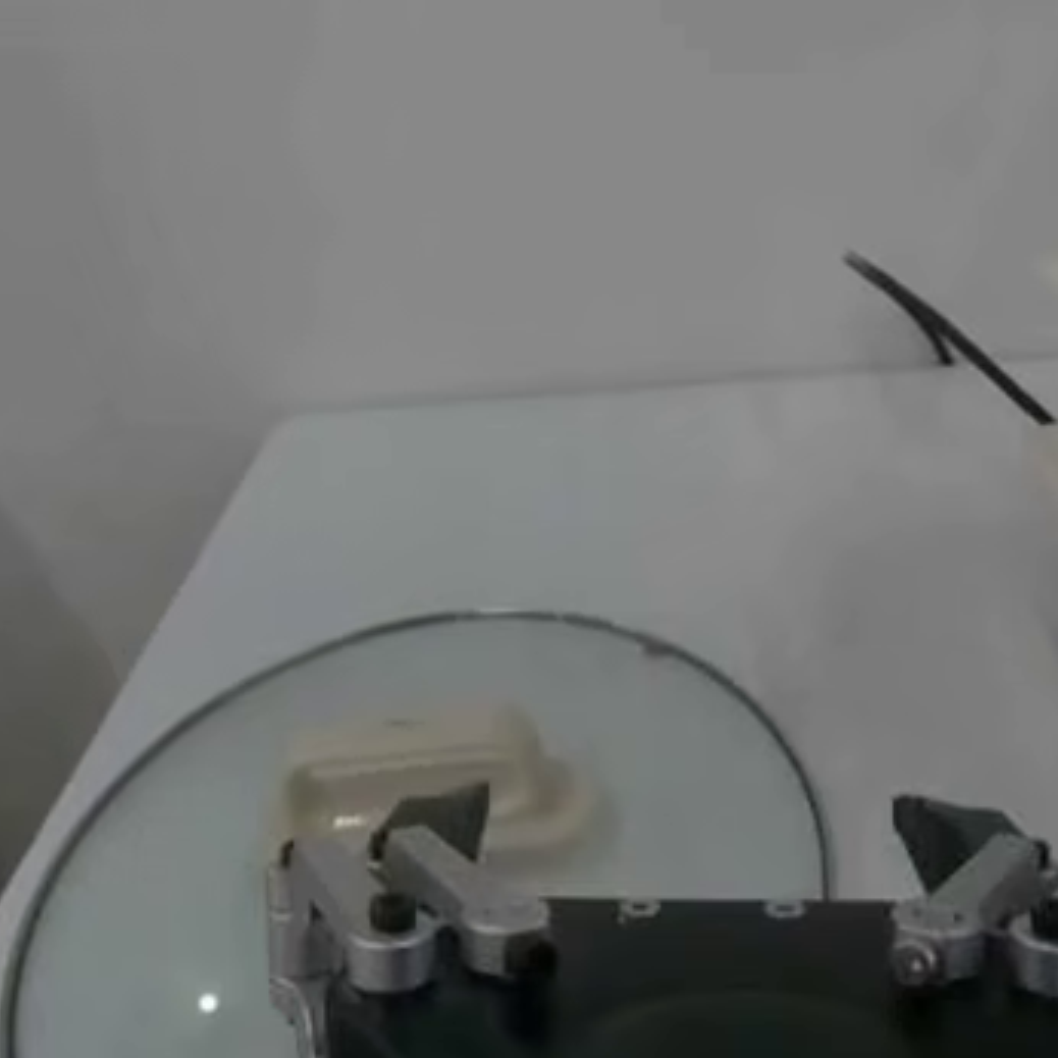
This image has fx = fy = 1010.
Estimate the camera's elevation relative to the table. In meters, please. About 0.306 m
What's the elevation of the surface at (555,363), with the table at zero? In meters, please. About 0.022 m
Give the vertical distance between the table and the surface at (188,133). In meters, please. About 0.179 m
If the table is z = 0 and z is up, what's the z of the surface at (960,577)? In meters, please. About 0.000 m
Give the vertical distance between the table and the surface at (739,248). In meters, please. About 0.090 m
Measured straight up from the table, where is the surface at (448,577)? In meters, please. About 0.000 m
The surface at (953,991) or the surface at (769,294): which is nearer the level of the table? The surface at (769,294)
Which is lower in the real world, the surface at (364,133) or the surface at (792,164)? The surface at (792,164)
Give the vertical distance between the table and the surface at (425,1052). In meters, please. About 0.195 m
